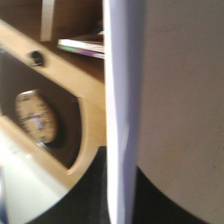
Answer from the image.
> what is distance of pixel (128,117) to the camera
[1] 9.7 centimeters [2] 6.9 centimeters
2
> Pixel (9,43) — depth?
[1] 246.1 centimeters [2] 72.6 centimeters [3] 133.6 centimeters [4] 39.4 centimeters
2
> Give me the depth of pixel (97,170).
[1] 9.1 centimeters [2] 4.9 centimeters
1
